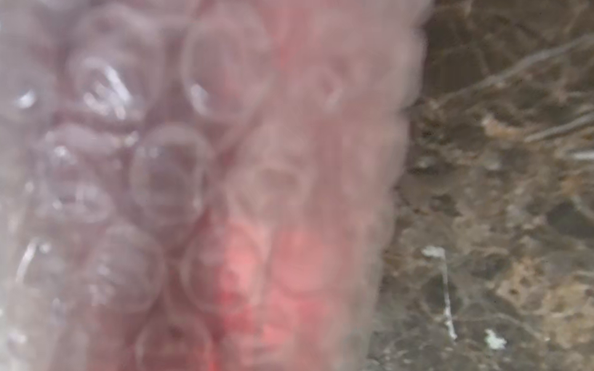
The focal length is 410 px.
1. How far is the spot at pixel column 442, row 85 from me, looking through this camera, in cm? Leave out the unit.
10.3
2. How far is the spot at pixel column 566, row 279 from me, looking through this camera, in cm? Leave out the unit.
11.5
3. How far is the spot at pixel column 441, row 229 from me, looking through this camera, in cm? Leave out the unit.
10.9
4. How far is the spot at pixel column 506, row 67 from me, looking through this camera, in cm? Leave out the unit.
10.4
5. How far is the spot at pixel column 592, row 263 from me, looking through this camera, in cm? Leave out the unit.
11.4
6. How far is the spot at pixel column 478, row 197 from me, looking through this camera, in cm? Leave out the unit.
10.9
